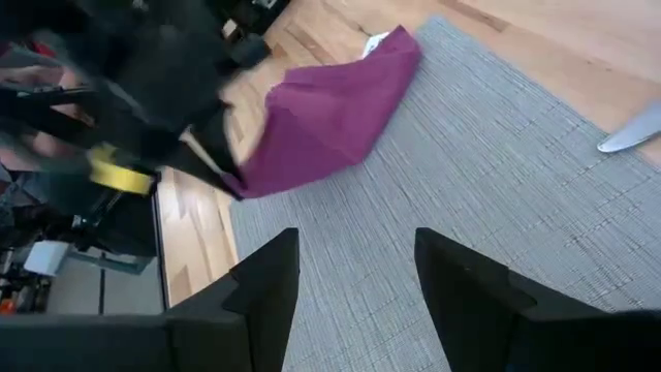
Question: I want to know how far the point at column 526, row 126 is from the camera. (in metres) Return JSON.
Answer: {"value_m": 0.265}

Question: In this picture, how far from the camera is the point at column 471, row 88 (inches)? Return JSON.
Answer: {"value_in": 12.1}

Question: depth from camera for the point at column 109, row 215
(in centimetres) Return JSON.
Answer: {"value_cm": 70.7}

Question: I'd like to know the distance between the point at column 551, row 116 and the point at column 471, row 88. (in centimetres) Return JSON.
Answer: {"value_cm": 7.5}

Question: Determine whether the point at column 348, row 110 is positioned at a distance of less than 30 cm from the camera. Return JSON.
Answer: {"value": false}

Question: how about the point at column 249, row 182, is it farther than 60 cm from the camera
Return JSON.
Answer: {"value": false}

